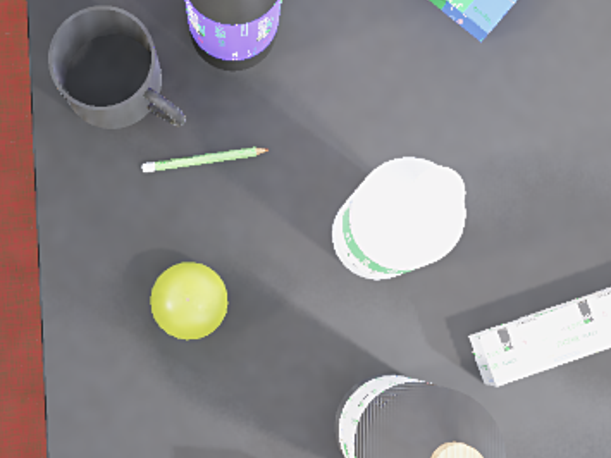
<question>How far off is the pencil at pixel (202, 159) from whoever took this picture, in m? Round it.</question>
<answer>0.98 m</answer>
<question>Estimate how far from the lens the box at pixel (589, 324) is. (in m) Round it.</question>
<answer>0.95 m</answer>
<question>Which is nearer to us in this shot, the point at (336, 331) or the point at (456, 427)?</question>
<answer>the point at (456, 427)</answer>
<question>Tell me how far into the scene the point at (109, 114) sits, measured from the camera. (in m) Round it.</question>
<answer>0.92 m</answer>
